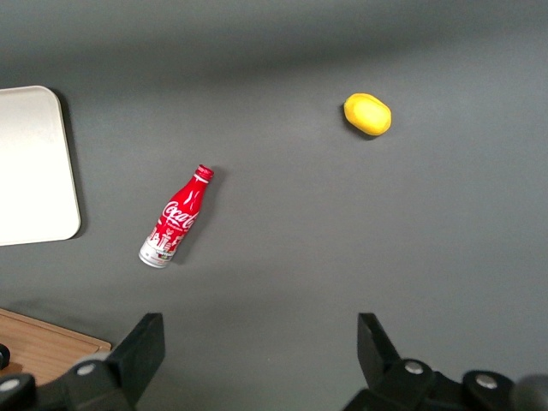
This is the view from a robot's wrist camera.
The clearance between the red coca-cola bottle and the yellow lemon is 23.5 cm.
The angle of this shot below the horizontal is 83°.
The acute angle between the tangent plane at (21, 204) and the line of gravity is 90°.
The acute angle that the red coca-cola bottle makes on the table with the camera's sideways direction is 57°.
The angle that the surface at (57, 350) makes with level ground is 90°.
